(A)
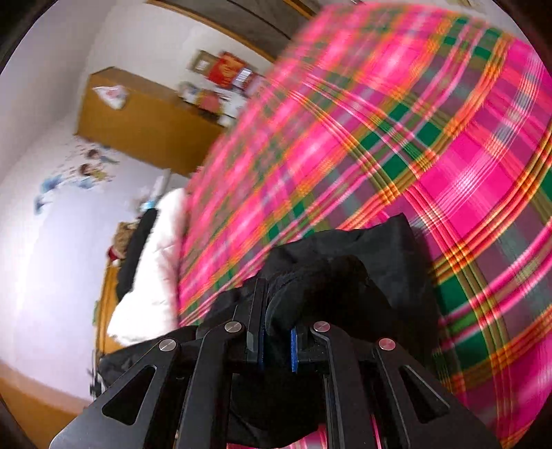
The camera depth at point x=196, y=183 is 1.23 m.
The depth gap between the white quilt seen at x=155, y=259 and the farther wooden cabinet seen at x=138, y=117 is 0.78 m.
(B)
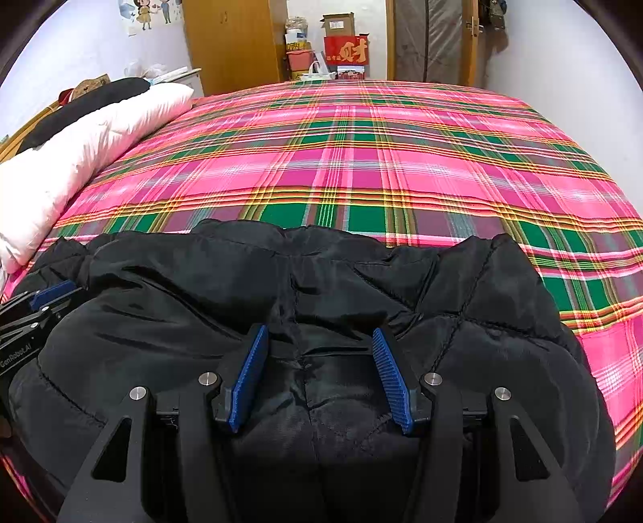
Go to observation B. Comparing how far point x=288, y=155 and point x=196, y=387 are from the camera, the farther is point x=288, y=155.
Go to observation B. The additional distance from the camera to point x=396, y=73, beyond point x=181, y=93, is 1.26 m.
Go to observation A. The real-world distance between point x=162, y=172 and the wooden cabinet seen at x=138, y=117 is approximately 0.76 m.
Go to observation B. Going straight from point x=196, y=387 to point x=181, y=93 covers 1.06 m.
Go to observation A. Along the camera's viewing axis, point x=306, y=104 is 0.50 m out.
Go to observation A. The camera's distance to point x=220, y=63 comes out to 1.77 m.
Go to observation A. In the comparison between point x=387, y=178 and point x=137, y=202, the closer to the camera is point x=387, y=178.
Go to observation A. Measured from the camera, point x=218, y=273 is 0.63 m away.
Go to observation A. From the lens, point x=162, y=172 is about 2.26 m away.
